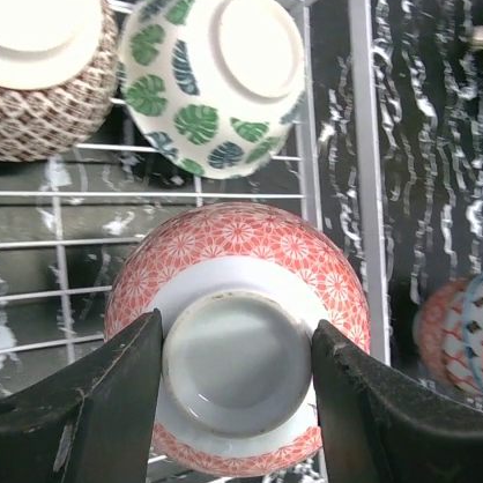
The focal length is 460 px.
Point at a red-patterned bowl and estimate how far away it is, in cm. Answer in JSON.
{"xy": [242, 279], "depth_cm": 14.9}
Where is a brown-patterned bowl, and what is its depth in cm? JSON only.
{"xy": [25, 91], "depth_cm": 18.5}
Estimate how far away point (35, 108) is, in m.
0.192
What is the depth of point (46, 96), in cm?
19.1
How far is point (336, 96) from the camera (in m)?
0.397
